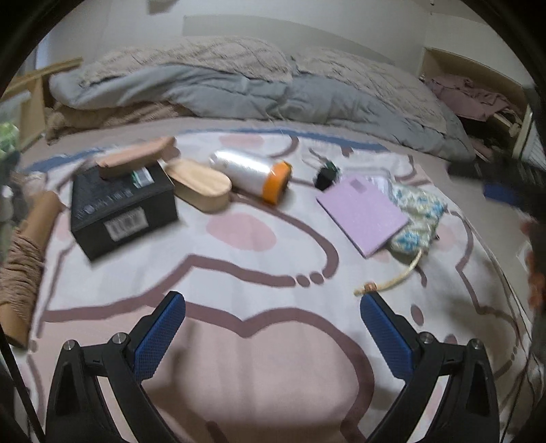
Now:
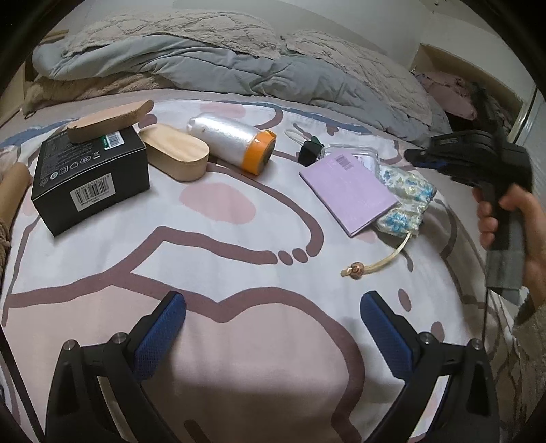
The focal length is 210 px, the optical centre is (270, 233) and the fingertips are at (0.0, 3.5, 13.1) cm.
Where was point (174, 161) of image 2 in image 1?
[199, 195]
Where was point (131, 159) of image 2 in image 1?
[161, 196]
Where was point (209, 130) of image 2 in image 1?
[230, 164]
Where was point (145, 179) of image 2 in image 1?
[173, 211]
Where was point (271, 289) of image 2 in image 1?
[289, 309]
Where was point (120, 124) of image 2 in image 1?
[146, 161]
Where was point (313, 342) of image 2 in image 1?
[326, 355]
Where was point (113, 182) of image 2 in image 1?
[145, 215]
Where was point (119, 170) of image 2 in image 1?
[149, 205]
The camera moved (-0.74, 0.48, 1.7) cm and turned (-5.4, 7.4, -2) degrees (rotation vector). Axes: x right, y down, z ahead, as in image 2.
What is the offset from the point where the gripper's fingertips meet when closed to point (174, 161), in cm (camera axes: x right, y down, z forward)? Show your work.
Match in image 1: (199, 195)
Lens distortion: too large to triangulate
Depth: about 15.8 cm
Right of the camera: about -8.3 cm
Down from the camera: about -6.2 cm
From the fingertips = (right, down, depth) - fingertips = (-8.3, -6.2, 15.8) - (0.0, 3.5, 13.1) = (-8.3, -9.7, 2.7) cm
Would closing now pinch that exact spot? no
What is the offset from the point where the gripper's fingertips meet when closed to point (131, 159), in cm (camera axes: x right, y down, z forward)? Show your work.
Match in image 1: (161, 196)
Lens distortion: too large to triangulate
Depth: about 12.2 cm
Right of the camera: about -10.2 cm
Down from the camera: about -5.4 cm
From the fingertips = (right, down, depth) - fingertips = (-10.2, -5.4, 12.2) - (0.0, 3.5, 13.1) = (-10.2, -8.9, -0.9) cm
Would closing now pinch that exact spot? no
